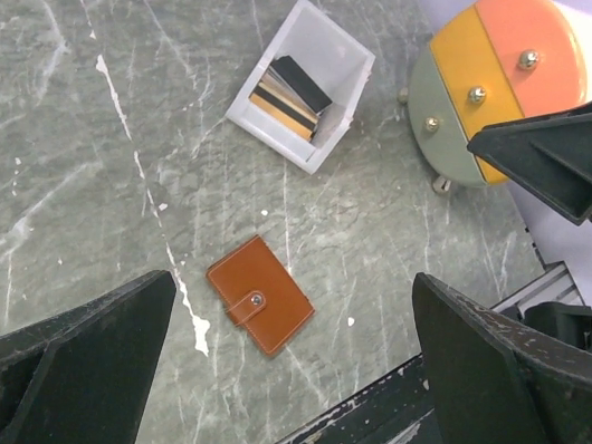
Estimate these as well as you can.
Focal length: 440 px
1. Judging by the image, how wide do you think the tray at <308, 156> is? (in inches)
It measures about 4.8in.
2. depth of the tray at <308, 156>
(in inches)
About 20.0in.
